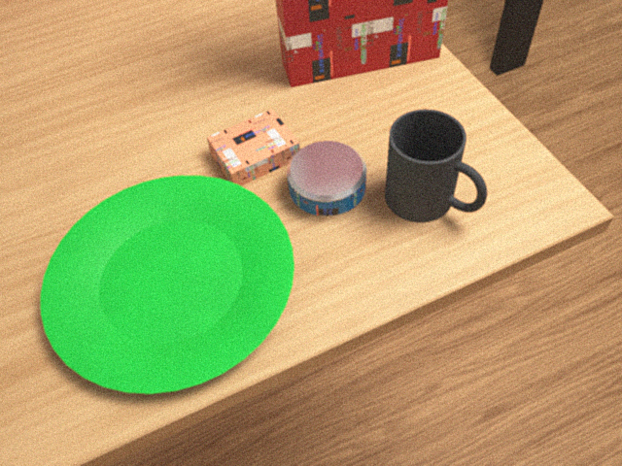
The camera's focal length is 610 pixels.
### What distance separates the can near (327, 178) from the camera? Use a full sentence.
The estimated depth of the can near (327, 178) from the camera is 63.5 centimetres.

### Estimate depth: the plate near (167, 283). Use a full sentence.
The depth of the plate near (167, 283) is 60.6 centimetres.

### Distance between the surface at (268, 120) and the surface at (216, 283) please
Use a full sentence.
The Euclidean distance from the surface at (268, 120) to the surface at (216, 283) measures 20.9 centimetres.

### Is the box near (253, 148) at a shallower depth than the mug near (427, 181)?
no

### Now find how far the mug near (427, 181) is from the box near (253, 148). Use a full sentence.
The distance separating the box near (253, 148) and the mug near (427, 181) is roughly 20.3 centimetres.

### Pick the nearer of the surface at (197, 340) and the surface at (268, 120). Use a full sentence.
Between the surface at (197, 340) and the surface at (268, 120), the one that comes first in depth is the surface at (197, 340).

